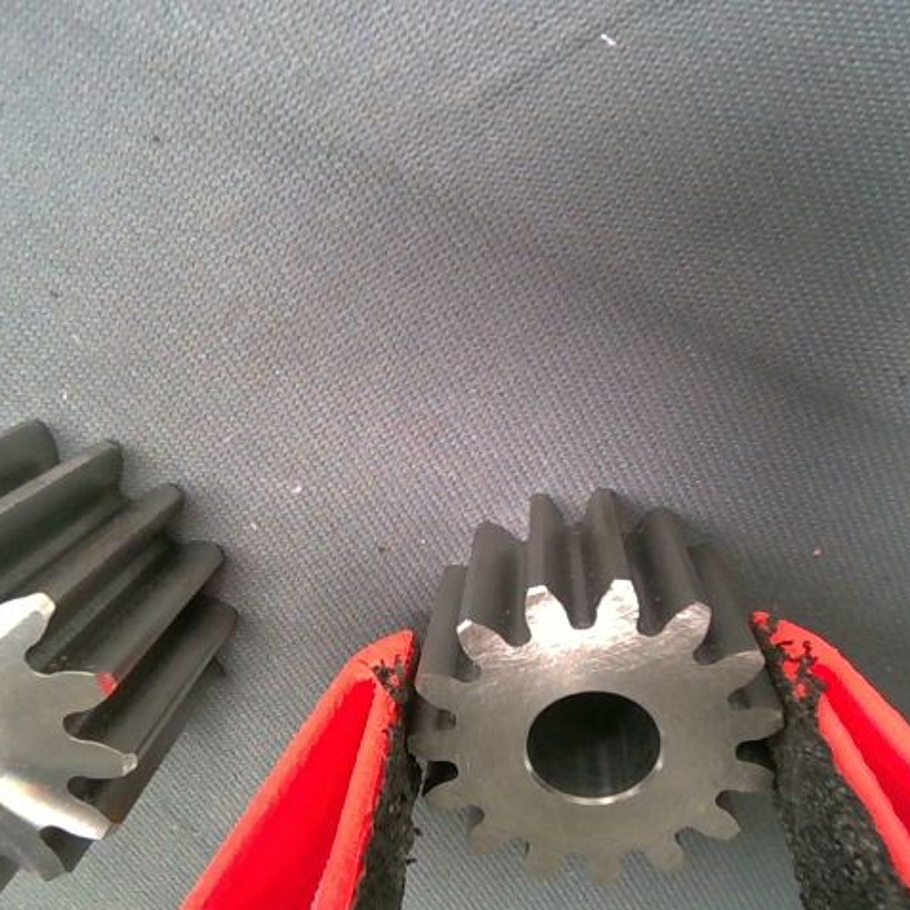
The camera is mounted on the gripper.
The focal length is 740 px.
The span of the gear at (588,714) from edge to edge is 38 millimeters.
The range from the camera to the gear at (588,714) is 89 millimeters.
